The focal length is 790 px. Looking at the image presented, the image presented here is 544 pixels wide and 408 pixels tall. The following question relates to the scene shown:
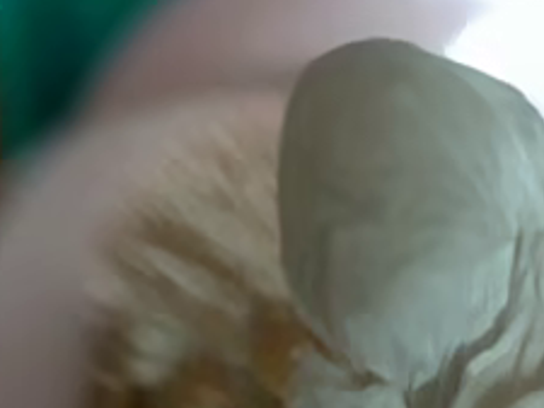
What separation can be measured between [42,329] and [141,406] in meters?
0.027

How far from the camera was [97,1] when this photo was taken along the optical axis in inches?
7.34

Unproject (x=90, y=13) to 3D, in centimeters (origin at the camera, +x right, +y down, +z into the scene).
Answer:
(-3.7, -4.0, 18.7)

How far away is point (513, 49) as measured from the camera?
6.85 inches

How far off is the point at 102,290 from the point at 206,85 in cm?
5.0

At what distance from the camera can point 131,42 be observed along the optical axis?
0.171 metres

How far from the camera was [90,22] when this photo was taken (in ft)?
0.614

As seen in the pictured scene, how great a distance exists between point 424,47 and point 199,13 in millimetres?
48

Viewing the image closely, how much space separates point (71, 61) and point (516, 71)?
97mm

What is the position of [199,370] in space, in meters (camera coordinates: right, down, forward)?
(-0.015, 0.037, 0.178)

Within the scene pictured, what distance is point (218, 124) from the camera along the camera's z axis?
0.570ft

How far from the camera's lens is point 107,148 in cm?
16.9

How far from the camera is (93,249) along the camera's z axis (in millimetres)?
180

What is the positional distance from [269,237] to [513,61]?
0.068m

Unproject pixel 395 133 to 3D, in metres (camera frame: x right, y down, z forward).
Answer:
(0.016, -0.009, 0.103)

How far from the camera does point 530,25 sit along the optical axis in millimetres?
172

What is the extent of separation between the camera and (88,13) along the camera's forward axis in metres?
0.187
